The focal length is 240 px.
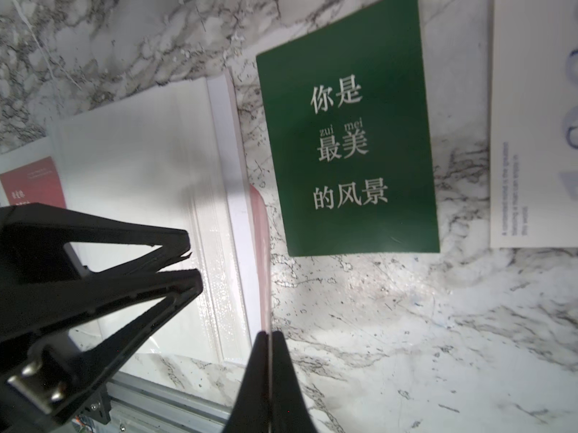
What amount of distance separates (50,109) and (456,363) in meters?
0.452

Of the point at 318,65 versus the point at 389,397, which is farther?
the point at 389,397

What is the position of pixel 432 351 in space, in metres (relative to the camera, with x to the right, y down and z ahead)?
(0.095, 0.084, 0.172)

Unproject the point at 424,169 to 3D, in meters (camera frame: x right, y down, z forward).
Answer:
(0.080, -0.027, 0.151)

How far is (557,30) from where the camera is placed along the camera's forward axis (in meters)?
0.121

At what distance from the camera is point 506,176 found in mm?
139

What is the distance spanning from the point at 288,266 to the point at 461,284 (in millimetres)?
113

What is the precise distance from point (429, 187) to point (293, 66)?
0.373ft

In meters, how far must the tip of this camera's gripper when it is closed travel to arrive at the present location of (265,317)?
0.117

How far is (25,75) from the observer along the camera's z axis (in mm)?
267

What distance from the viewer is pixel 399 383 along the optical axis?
0.185 meters

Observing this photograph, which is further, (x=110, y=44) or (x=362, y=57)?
(x=110, y=44)

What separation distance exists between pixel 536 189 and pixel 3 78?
54.6cm

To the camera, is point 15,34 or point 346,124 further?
point 15,34

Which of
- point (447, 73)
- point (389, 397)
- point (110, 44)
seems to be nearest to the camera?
point (447, 73)

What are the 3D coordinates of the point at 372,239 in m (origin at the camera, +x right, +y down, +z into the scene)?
(0.056, 0.014, 0.169)

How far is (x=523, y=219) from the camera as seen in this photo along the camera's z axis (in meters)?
0.140

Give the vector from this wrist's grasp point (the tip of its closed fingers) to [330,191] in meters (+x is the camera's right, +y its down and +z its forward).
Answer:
(0.034, -0.065, 0.075)

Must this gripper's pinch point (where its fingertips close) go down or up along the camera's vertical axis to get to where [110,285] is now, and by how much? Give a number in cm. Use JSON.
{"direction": "up", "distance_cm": 1.9}

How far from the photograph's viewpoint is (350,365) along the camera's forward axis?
195mm

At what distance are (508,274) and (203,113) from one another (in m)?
0.225

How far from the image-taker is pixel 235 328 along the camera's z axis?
0.219 m

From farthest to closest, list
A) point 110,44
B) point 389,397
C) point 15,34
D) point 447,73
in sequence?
point 15,34
point 110,44
point 389,397
point 447,73

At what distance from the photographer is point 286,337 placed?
21.1 cm

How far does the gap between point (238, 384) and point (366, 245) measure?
187 millimetres

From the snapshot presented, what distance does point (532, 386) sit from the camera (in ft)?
0.517

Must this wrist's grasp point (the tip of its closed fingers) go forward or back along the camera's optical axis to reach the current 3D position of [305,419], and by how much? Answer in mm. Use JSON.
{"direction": "back", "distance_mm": 37}
